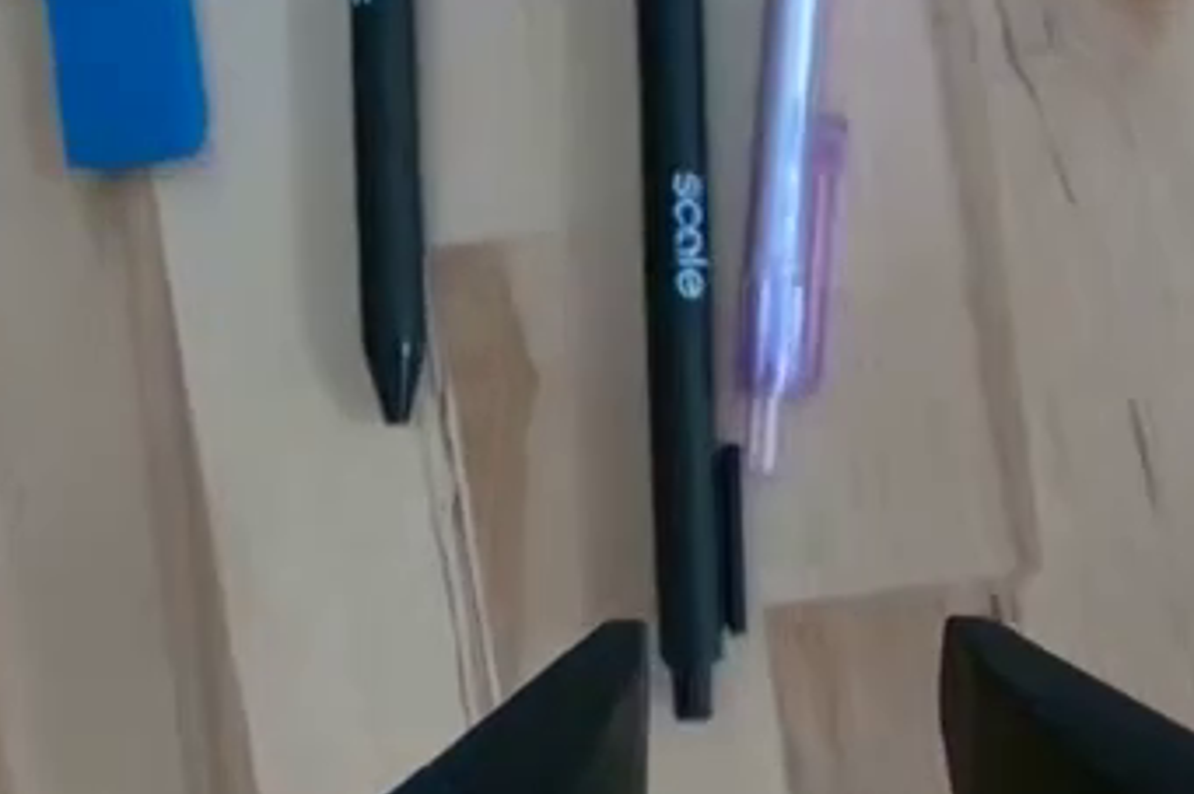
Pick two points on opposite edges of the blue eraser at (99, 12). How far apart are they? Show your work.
Real size ≈ 2.3 cm
Opposite edges: (46, 19), (192, 0)
Size in pixels = √((192 − 46)² + (19 − 0)²) = 147 px
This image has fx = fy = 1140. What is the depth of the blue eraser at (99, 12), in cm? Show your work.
Depth = focal length × real size / size in pixels = 1140 × 2.3 / 147 = 17.8 cm
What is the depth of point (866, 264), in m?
0.174
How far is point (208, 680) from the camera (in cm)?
18.8
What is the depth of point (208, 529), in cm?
18.6
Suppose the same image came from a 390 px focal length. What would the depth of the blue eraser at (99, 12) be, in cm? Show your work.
Depth = focal length × real size / size in pixels = 390 × 2.3 / 147 = 6.1 cm
